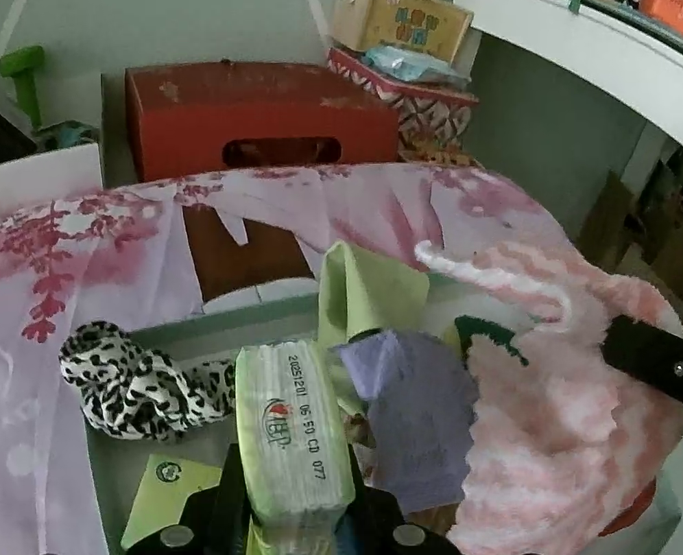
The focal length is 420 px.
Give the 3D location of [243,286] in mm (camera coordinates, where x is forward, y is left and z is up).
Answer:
(277, 65, -5)

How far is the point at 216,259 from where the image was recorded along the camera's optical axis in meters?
0.29

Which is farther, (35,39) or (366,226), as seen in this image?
(35,39)

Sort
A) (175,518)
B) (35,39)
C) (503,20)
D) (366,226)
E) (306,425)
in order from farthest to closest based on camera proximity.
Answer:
(503,20) > (35,39) > (366,226) > (175,518) > (306,425)

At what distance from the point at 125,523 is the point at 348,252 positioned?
170 millimetres

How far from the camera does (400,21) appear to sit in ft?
1.96

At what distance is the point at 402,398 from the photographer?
0.17 metres

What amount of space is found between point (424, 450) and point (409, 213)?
27.4 centimetres

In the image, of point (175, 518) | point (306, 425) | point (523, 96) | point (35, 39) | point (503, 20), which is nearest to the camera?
point (306, 425)

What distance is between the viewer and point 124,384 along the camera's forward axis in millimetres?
146

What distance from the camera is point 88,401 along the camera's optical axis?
0.15m

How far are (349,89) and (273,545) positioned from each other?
1.970 ft

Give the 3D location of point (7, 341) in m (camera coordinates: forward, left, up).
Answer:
(0.198, 0.204, -0.031)

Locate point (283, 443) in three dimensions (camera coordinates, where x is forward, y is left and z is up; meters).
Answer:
(0.088, 0.012, -0.037)

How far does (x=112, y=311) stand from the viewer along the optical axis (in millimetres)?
236

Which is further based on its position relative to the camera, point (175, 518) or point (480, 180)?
point (480, 180)

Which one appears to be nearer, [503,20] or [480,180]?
[480,180]

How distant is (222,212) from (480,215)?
0.843ft

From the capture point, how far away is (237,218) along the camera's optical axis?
0.33 m

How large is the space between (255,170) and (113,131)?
0.35m

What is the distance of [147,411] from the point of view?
15.5cm

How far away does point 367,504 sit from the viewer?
8.2cm

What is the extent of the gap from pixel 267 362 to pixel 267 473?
2.8cm
